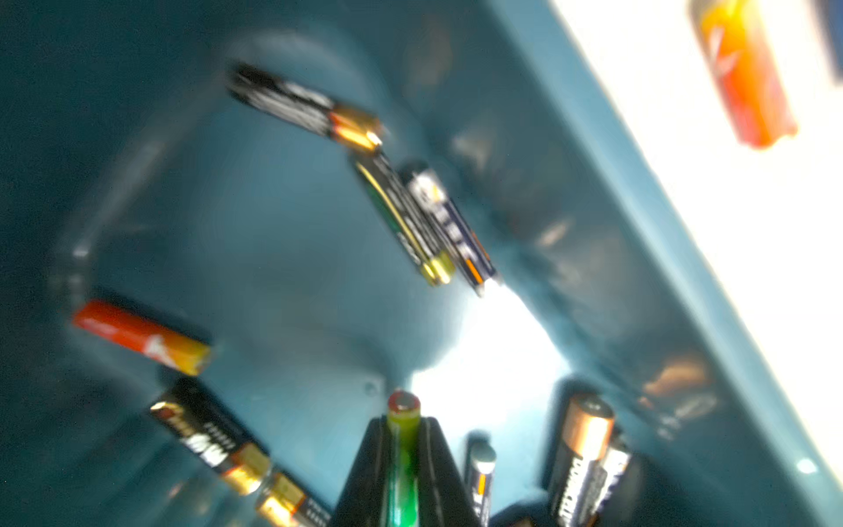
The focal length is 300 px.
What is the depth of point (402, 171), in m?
0.098
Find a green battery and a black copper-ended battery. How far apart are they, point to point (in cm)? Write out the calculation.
Green battery: pixel (405, 407), depth: about 8.3 cm
Black copper-ended battery: pixel (185, 409), depth: about 11.1 cm
Offset across the image: about 8.4 cm
Depth offset = 11.1 - 8.3 = 2.8 cm
Straight-line distance = sqrt(offset across the image^2 + depth offset^2) = sqrt(8.4^2 + 2.8^2) = 8.9 cm
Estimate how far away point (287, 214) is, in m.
0.100
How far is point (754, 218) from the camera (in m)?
0.098
